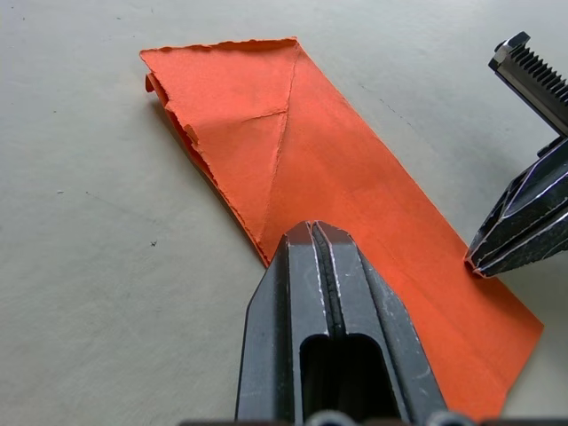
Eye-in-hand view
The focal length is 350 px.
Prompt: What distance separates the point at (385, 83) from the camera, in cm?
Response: approx. 17 centimetres

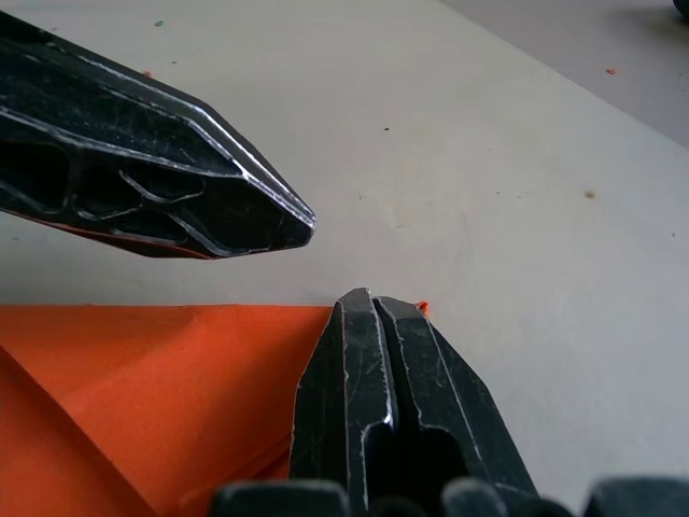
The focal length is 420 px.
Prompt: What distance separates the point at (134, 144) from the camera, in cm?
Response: approx. 7 centimetres

